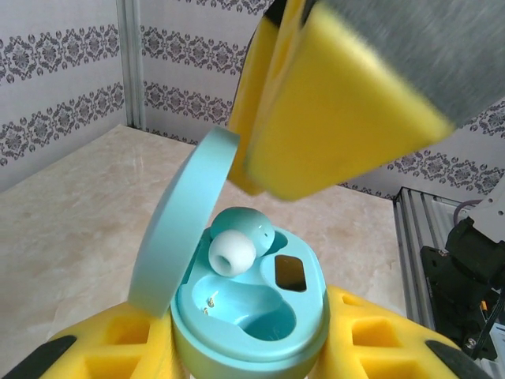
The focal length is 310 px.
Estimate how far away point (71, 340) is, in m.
0.066
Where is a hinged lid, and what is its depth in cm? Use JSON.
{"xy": [181, 215], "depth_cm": 6.6}
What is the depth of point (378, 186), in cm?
76.1
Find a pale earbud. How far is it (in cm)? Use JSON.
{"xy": [232, 252], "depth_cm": 8.8}
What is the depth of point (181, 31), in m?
0.713
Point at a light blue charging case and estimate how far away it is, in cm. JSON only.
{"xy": [255, 324], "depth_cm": 8.8}
